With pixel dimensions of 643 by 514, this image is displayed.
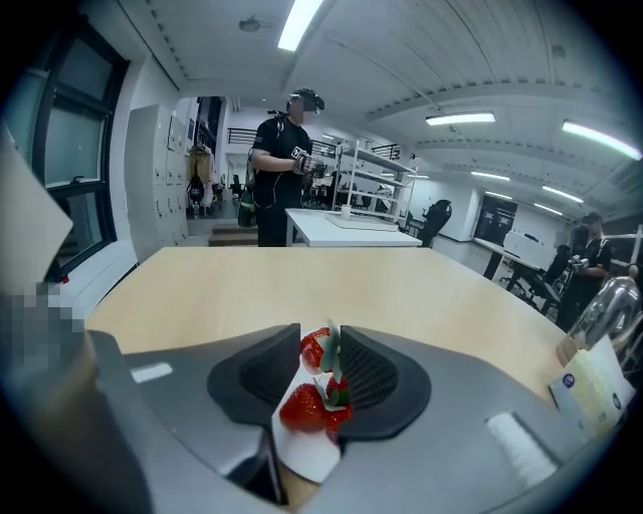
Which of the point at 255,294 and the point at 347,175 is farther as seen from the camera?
the point at 347,175

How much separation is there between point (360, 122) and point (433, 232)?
2.936 metres

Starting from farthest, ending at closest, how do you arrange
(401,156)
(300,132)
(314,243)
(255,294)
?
1. (401,156)
2. (300,132)
3. (314,243)
4. (255,294)

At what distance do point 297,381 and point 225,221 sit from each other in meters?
3.155

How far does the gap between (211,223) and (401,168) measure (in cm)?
425.0

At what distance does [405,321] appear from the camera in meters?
0.204

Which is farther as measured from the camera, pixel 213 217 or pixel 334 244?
pixel 213 217

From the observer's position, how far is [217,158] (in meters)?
5.048

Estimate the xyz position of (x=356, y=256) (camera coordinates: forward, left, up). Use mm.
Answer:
(429, -98, -18)

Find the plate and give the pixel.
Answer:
(312, 453)

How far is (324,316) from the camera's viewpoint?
0.674ft

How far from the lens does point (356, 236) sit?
60.8 cm

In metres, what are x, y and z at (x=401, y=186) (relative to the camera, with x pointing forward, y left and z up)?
(3.419, -2.006, 1.627)

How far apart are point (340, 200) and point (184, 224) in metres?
3.177

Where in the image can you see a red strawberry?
(312,349)

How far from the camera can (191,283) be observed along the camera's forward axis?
0.721ft

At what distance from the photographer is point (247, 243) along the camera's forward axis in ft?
7.657

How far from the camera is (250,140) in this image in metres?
5.663

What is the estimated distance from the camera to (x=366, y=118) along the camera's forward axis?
2672 millimetres
